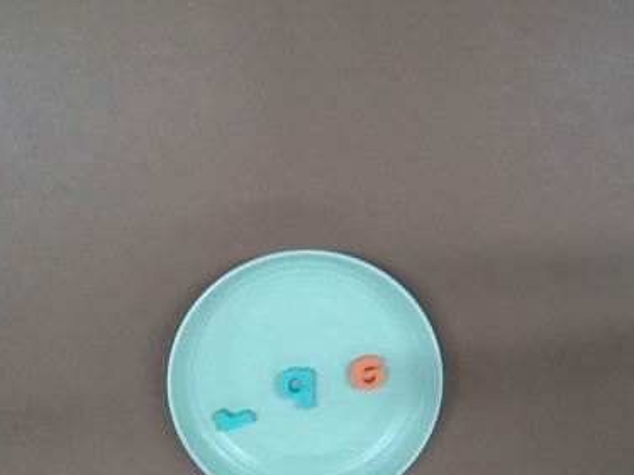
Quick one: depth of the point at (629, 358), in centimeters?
About 49.4 cm.

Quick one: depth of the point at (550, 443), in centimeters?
About 50.1 cm.

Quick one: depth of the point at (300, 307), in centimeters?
About 48.5 cm.

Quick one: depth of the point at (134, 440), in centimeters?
About 50.1 cm.

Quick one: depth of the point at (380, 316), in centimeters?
About 48.5 cm.

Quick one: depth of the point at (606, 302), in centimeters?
About 48.9 cm.

